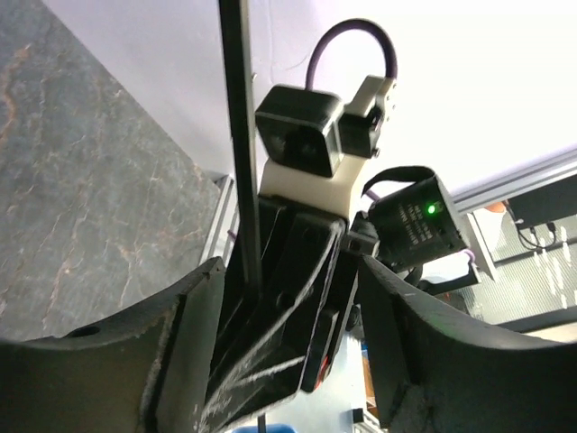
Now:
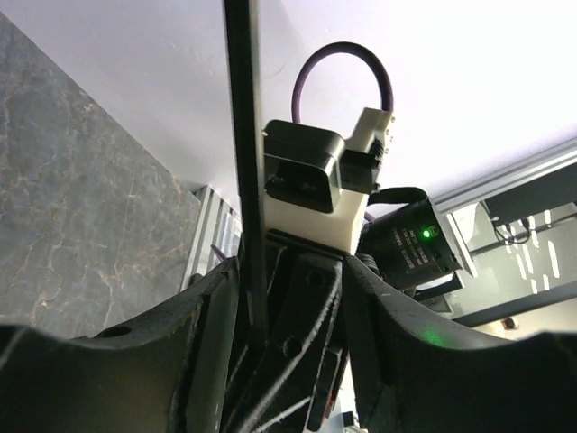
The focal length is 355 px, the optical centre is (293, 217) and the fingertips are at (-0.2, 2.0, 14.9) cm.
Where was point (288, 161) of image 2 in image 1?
[286, 123]
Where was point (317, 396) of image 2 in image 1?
[312, 357]
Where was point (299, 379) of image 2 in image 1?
[293, 337]
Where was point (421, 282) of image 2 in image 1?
[426, 261]
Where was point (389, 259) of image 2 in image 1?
[393, 234]
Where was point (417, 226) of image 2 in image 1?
[423, 202]
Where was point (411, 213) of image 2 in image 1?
[417, 190]
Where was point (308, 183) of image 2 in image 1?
[308, 145]
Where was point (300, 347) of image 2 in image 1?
[293, 301]
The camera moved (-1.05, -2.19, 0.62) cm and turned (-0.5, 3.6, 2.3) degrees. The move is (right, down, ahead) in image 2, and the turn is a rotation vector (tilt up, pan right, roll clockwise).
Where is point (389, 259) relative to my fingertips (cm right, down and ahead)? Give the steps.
Same point in image 1: (393, 234)
Lens distortion: small
Without the rotation = (393, 234) rotated by (0.5, -3.6, -2.3) degrees = (370, 227)
Disparity in y = 227 − 259 = -32 px
Pixels from centre = 227 − 217 = 10 px
Depth = (focal length × move down − pixels from centre × move ahead) / disparity = (355 × (-2.19) − 10 × 0.62) / (-32) = (-777.45 − 6.2) / (-32) = -783.65 / (-32) = 24.5 cm
Right of the camera = (x − centre x) × depth / focal length = (389 − 293) × 24.5 / 355 = 6.6 cm
Down from the camera = (y − centre y) × depth / focal length = (259 − 217) × 24.5 / 355 = 2.9 cm
From the fingertips = (right, down, depth) − fingertips = (6.6, 2.9, 24.5) − (-0.2, 2.0, 14.9) = (6.8, 0.9, 9.6) cm
Would the fingertips close on that exact spot? no
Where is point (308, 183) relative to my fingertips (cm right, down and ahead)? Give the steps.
Same point in image 1: (308, 145)
Lens distortion: small
Without the rotation = (308, 145) rotated by (0.5, -3.6, -2.3) degrees = (283, 142)
Disparity in y = 142 − 183 = -41 px
Pixels from centre = 142 − 217 = -75 px
Depth = (focal length × move down − pixels from centre × move ahead) / disparity = (355 × (-2.19) − (-75) × 0.62) / (-41) = (-777.45 − (-46.5)) / (-41) = -730.95 / (-41) = 17.8 cm
Right of the camera = (x − centre x) × depth / focal length = (308 − 293) × 17.8 / 355 = 0.8 cm
Down from the camera = (y − centre y) × depth / focal length = (183 − 217) × 17.8 / 355 = -1.7 cm
From the fingertips = (right, down, depth) − fingertips = (0.8, -1.7, 17.8) − (-0.2, 2.0, 14.9) = (1.0, -3.7, 2.9) cm
Would the fingertips close on that exact spot? no
